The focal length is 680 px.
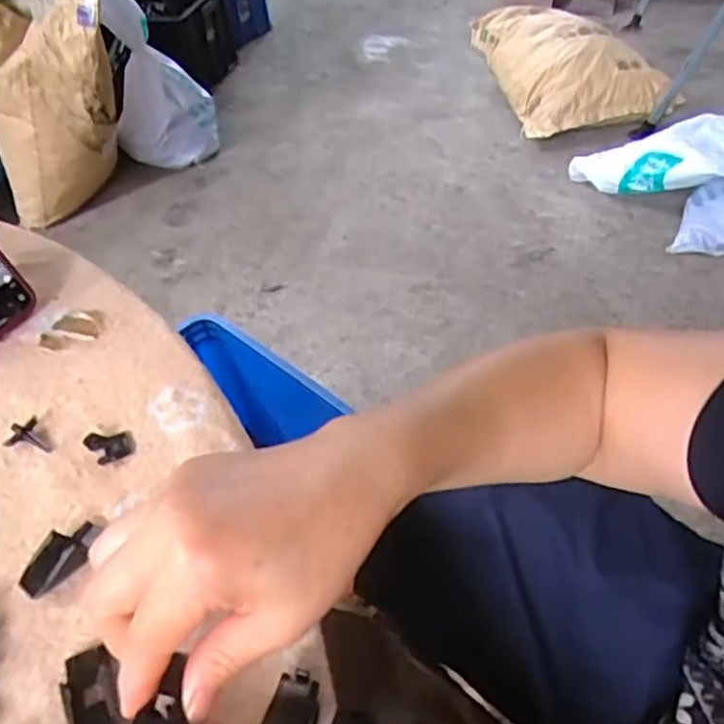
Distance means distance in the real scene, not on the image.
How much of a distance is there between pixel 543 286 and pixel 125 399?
4.276ft

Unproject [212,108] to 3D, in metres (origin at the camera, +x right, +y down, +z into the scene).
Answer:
(-0.369, -0.625, 1.639)

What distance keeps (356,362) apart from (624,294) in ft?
2.139

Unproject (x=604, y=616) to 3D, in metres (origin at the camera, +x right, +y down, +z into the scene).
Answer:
(0.145, 0.153, 0.414)

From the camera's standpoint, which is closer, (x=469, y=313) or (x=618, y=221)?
(x=469, y=313)

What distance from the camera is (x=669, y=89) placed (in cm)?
246.0

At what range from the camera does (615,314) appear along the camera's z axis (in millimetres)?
1550

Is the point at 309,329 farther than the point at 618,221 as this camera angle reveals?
No

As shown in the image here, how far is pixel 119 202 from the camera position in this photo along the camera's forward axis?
63.50 inches

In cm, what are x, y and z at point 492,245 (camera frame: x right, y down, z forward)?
(31.7, -28.5, 164.8)

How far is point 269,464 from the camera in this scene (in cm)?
26.4

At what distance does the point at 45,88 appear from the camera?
137.7 centimetres

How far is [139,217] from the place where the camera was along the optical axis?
1.609 meters

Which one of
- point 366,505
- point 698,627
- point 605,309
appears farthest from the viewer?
point 605,309

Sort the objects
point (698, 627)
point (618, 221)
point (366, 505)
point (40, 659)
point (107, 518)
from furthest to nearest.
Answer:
point (618, 221) > point (698, 627) > point (107, 518) > point (40, 659) > point (366, 505)

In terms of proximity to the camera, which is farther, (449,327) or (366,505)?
(449,327)

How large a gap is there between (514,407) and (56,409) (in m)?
0.260

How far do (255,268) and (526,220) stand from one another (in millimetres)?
706

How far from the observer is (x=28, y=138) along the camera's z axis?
4.787 ft

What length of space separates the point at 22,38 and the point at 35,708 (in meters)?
1.473

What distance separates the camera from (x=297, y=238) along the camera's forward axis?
1576 mm

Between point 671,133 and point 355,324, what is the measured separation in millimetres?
1146

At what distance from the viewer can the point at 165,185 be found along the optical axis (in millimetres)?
1638
